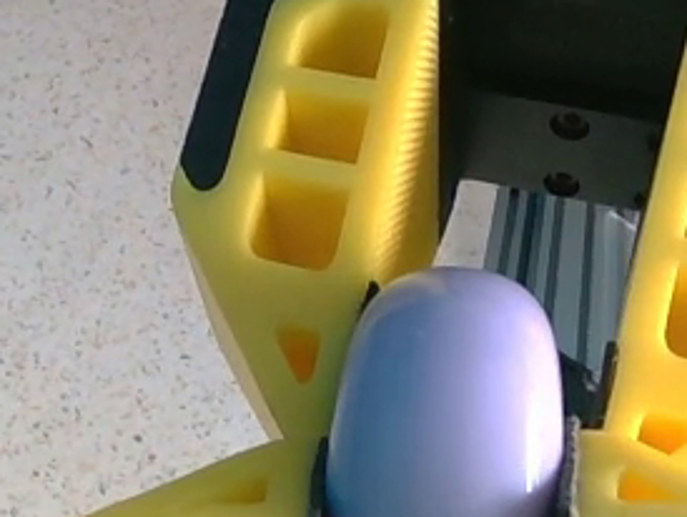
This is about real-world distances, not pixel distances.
A straight line from the point at (630, 181) to the point at (389, 58) would be 2.6 inches long.
The distance from the camera to the point at (46, 217) comes out to 19.4 inches.
The estimated depth of the point at (510, 490) from the camera is 3.0 inches.
The point at (171, 159) is at a depth of 22.0 inches.
